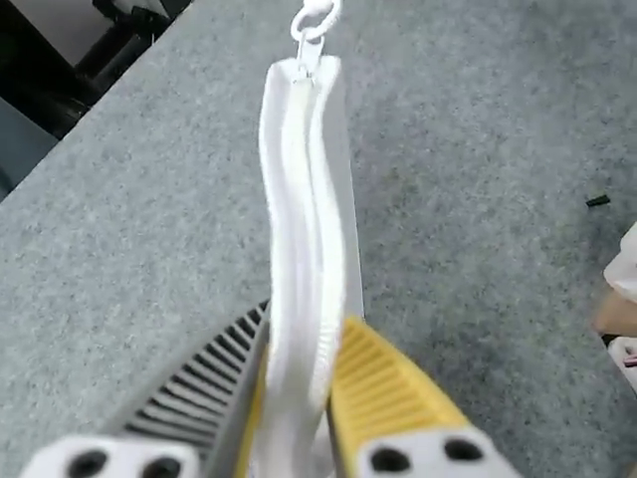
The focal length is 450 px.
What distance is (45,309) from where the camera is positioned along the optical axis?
15.48 inches

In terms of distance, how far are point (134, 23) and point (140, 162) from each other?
135.6 centimetres

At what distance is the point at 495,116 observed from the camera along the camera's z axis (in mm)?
366

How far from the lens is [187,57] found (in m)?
0.499

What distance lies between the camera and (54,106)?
4.701 ft

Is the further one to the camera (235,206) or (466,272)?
(235,206)

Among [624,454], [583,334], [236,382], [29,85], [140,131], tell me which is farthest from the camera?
[29,85]

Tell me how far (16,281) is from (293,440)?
0.401 m

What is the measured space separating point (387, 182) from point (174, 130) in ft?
0.736

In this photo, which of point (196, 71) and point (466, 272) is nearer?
point (466, 272)

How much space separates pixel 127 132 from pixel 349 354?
428 millimetres

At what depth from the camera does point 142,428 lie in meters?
0.081

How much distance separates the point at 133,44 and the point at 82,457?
1792 millimetres

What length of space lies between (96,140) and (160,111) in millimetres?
75

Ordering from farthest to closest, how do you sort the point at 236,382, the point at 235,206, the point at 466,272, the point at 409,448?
the point at 235,206
the point at 466,272
the point at 236,382
the point at 409,448

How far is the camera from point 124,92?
498 millimetres

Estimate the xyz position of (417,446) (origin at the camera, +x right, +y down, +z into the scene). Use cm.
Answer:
(1.8, 3.5, 7.5)

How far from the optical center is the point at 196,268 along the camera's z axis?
0.373 meters

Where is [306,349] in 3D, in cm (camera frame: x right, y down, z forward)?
(0.0, 2.9, 11.3)

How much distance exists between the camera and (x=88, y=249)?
0.411m

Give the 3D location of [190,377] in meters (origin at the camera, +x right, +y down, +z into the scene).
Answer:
(-0.024, 0.030, 0.094)

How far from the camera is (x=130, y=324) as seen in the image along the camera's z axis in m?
0.365

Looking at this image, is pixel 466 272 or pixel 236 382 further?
pixel 466 272
